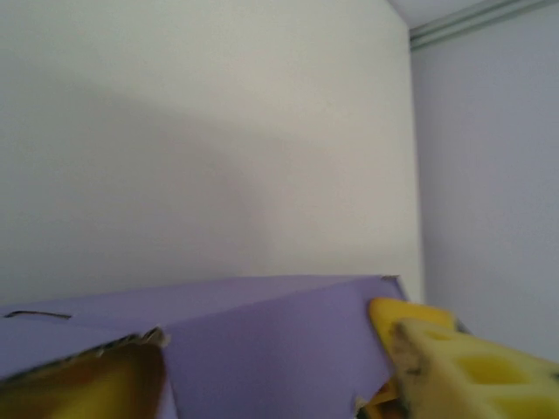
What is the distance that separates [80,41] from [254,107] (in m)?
0.141

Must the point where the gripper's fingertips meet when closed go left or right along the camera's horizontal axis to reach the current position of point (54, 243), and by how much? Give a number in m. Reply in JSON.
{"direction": "left", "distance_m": 0.115}

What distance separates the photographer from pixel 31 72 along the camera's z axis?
170mm

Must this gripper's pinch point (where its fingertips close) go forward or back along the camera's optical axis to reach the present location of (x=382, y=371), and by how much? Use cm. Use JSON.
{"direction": "forward", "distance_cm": 3.9}

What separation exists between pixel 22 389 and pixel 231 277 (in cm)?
20.7

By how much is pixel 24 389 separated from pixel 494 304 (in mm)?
670

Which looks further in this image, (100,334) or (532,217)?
(532,217)

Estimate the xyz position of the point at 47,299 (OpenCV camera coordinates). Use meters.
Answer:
(-0.115, 0.045, 0.170)

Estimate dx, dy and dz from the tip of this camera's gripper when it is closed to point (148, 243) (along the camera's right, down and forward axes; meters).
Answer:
(-0.082, -0.014, 0.121)

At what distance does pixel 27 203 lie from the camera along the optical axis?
16.5cm

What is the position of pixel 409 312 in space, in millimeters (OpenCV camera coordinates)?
(61, 47, 156)

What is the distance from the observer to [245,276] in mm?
278

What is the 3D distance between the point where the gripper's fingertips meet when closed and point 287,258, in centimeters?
22.9

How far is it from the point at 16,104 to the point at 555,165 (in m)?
0.664

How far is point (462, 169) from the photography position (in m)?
0.610

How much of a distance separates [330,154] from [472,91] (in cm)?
38.5

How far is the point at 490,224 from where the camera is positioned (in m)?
0.579

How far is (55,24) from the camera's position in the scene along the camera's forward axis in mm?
179

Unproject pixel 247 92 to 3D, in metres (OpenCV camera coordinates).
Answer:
(-0.024, -0.100, 0.291)

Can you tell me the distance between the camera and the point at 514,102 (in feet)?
1.844

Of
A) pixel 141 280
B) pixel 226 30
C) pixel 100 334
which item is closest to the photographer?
pixel 100 334

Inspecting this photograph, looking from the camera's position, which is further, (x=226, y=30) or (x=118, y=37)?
(x=226, y=30)

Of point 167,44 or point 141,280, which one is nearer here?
point 141,280

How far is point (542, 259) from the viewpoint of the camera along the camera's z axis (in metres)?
0.531

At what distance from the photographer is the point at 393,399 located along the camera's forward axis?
14.9cm

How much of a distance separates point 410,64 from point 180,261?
1.985ft

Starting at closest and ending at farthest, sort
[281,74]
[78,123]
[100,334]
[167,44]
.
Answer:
[100,334], [78,123], [167,44], [281,74]
